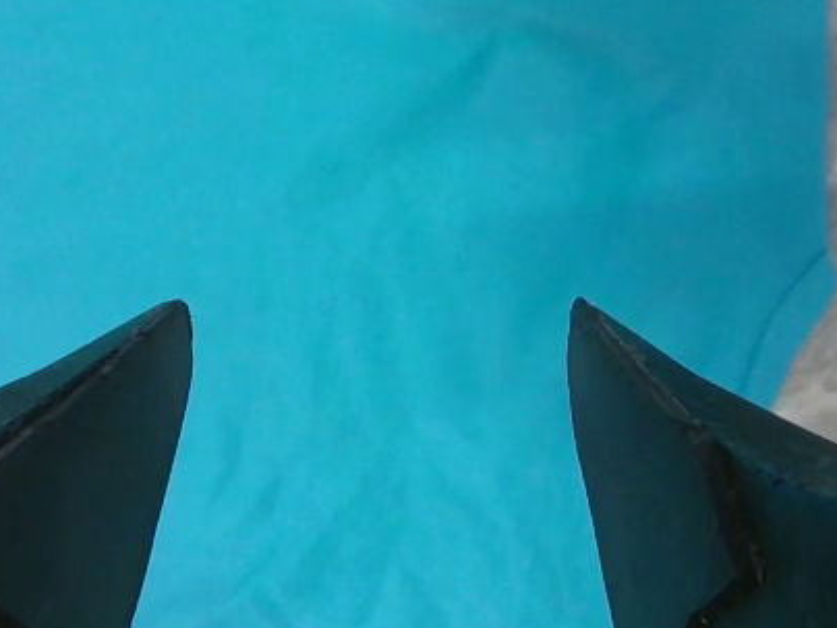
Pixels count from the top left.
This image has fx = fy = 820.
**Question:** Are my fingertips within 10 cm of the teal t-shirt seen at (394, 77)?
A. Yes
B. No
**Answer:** B

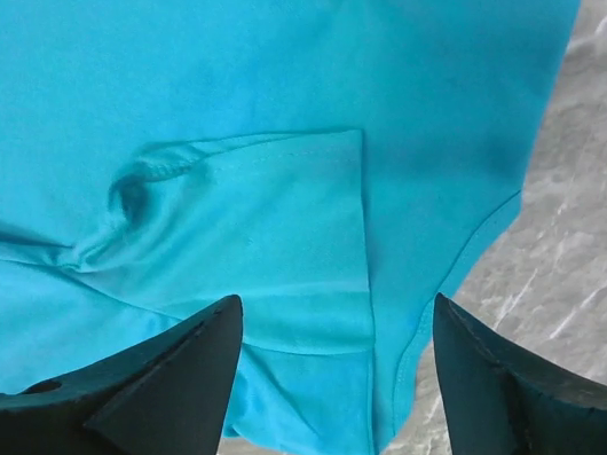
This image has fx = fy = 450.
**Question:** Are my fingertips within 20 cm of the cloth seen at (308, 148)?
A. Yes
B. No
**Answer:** A

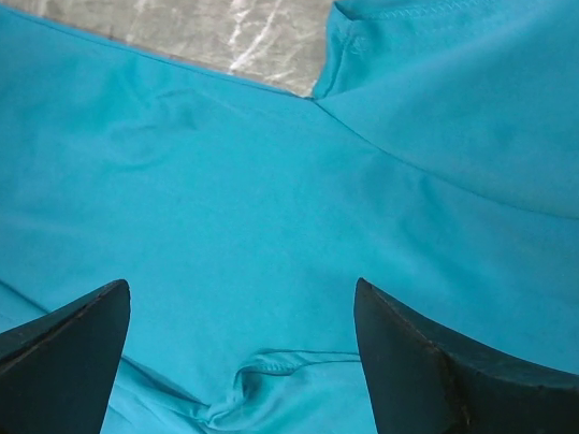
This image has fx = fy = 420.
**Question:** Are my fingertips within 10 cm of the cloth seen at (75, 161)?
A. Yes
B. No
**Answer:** B

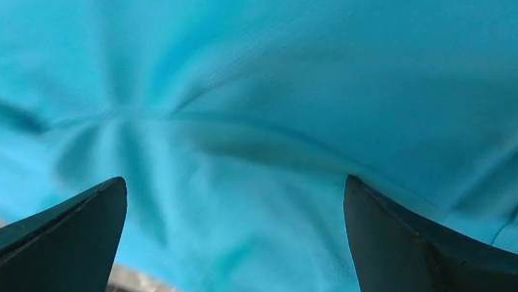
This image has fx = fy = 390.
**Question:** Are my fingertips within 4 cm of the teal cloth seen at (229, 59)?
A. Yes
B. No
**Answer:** B

